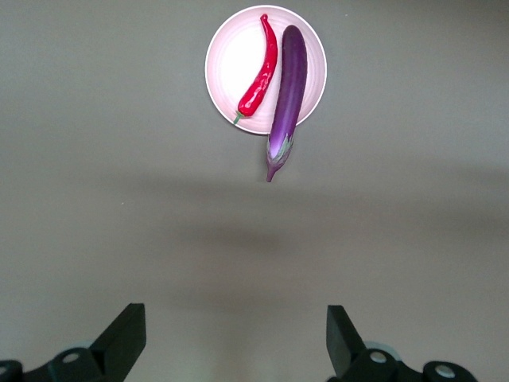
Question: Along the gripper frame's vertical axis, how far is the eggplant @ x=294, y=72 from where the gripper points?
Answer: 22.2 cm up

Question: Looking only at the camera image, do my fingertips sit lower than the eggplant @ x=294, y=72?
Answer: yes

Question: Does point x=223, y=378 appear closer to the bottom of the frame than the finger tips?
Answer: yes

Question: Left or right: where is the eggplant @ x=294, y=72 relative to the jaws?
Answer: right

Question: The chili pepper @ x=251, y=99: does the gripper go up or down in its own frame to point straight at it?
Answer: up

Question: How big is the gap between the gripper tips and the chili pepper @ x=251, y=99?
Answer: roughly 39.6 cm

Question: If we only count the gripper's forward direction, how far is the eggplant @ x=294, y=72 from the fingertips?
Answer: roughly 32.7 cm

